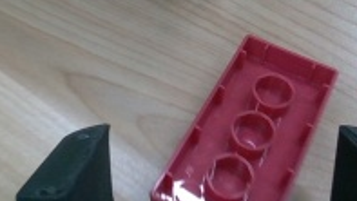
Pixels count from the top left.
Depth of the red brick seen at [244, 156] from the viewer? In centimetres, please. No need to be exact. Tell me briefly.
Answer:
The red brick seen at [244, 156] sits 9 centimetres from the camera.
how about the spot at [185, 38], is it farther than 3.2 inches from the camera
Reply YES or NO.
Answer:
YES
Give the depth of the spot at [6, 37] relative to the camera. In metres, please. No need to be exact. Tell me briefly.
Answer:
In this image, the depth of the spot at [6, 37] is roughly 0.15 metres.
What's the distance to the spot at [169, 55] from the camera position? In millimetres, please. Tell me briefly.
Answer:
The distance between the lens and the spot at [169, 55] is 142 millimetres.
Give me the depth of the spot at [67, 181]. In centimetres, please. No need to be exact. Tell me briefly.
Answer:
Relative to the camera, the spot at [67, 181] sits at a depth of 7 centimetres.
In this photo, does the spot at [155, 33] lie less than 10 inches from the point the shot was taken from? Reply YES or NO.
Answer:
YES
